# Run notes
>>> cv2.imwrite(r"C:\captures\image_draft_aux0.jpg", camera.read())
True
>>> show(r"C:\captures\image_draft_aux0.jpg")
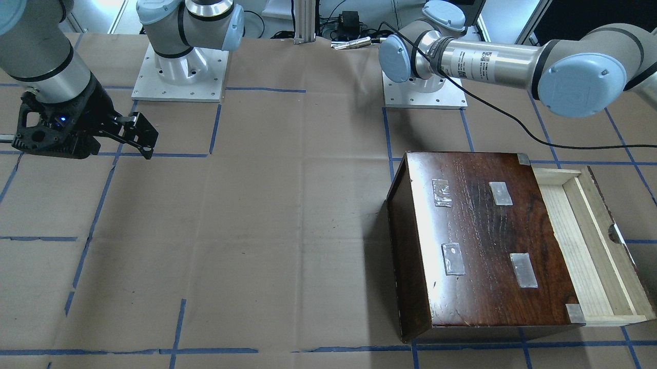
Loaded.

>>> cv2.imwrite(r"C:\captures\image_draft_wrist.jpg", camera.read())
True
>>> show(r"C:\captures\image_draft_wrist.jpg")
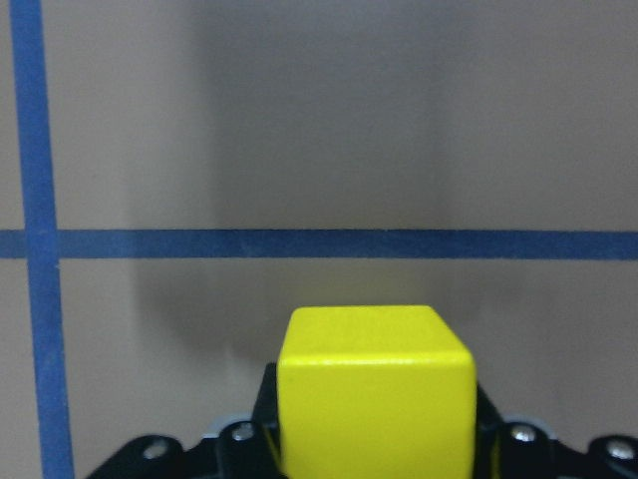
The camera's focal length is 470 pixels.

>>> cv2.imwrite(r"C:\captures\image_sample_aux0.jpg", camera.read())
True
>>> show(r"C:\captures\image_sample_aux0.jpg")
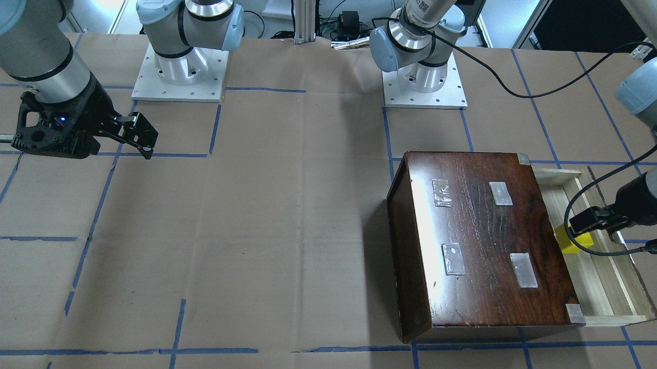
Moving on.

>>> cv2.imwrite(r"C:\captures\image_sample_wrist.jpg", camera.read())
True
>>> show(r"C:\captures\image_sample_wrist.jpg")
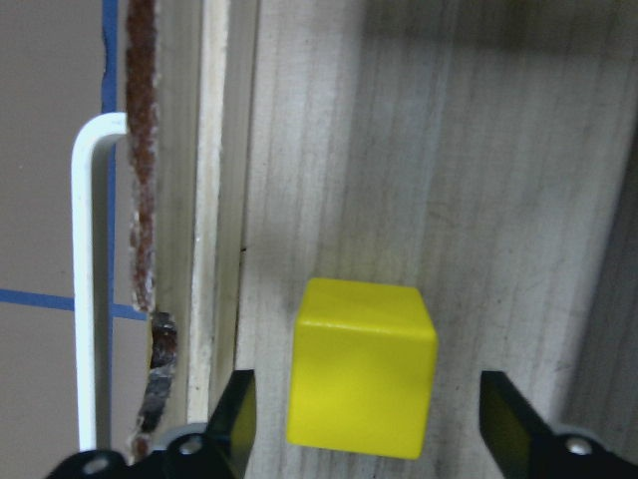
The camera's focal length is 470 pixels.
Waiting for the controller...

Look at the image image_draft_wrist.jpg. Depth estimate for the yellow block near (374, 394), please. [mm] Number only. 118
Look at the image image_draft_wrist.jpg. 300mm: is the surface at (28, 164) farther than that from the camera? no
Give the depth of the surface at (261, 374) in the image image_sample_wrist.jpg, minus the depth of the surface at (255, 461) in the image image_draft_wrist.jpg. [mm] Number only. 116
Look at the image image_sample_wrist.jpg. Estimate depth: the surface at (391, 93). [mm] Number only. 184
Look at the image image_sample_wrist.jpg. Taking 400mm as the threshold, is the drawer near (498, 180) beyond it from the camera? no
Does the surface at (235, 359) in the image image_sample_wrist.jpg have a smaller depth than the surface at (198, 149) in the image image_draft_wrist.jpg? no
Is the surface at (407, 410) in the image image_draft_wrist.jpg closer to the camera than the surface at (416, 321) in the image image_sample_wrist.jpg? yes
